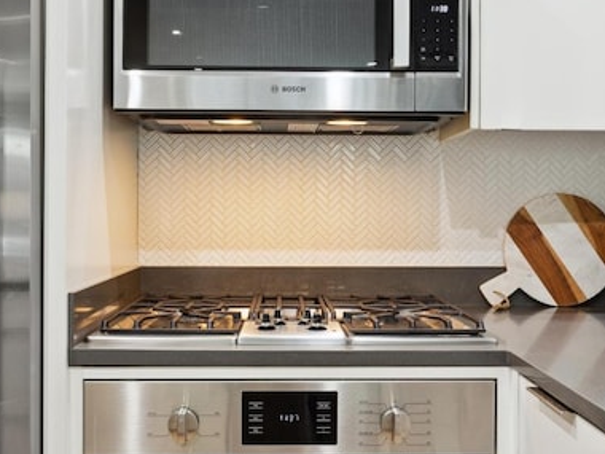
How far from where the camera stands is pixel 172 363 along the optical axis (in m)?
1.50

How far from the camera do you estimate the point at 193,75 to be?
1.73 metres

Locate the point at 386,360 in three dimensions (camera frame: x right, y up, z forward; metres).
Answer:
(0.16, -0.26, 1.51)

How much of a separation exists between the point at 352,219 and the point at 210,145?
435mm

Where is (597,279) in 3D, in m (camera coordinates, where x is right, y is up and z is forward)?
(0.79, -0.14, 2.08)

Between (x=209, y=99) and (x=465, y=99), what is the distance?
573 millimetres

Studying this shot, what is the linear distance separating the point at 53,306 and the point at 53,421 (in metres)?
0.21

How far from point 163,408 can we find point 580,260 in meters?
1.19

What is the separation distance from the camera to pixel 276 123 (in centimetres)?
193

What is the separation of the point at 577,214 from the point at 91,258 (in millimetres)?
1276

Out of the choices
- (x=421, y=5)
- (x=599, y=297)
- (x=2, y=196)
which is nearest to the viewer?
(x=2, y=196)

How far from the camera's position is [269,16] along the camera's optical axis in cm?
174

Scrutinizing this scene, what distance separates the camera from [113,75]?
1.71m

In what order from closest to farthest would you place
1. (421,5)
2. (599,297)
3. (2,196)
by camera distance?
(2,196) → (421,5) → (599,297)

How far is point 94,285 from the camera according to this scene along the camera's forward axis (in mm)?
1645

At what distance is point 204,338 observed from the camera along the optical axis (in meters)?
1.54

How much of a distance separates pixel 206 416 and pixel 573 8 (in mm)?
1200

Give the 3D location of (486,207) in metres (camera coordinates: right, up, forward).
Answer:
(0.50, 0.05, 2.14)

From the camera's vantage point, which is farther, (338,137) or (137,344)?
(338,137)

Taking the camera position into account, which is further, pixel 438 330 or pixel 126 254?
pixel 126 254

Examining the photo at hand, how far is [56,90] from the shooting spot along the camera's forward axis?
4.73 feet

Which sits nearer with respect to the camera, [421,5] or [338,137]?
[421,5]

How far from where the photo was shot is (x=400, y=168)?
7.02 feet
